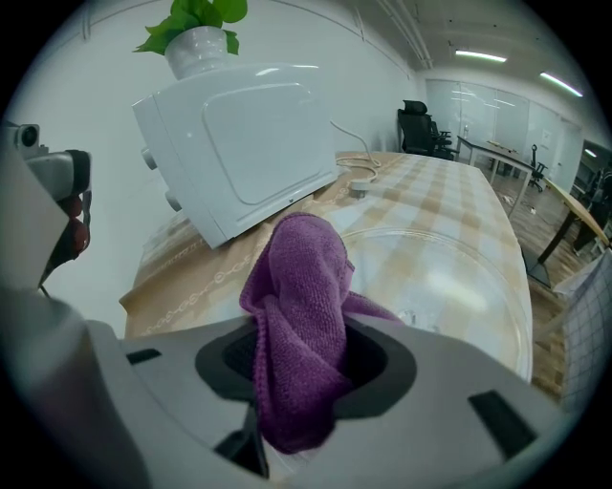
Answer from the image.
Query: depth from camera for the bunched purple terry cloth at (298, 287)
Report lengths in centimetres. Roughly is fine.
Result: 7 centimetres
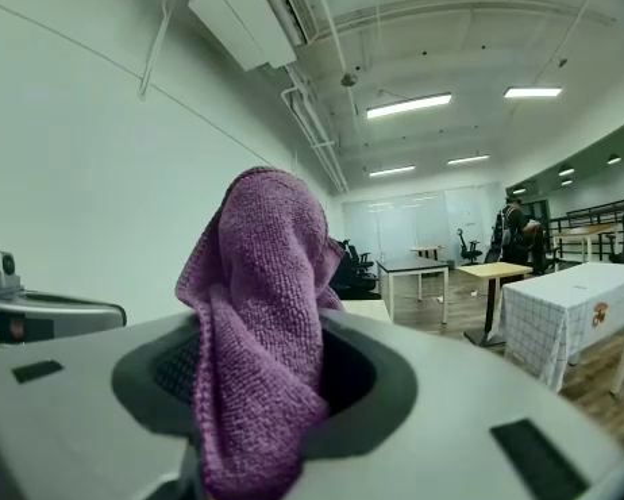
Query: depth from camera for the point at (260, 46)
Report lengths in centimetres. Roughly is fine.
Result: 117 centimetres
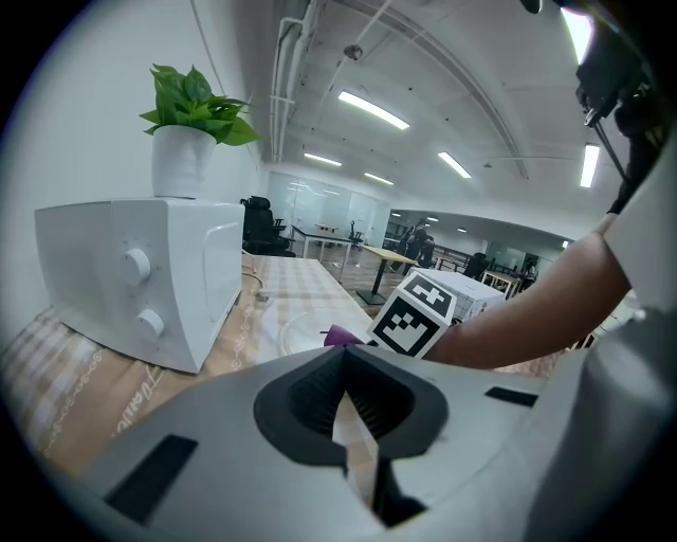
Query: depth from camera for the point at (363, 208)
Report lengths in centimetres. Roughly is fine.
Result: 566 centimetres
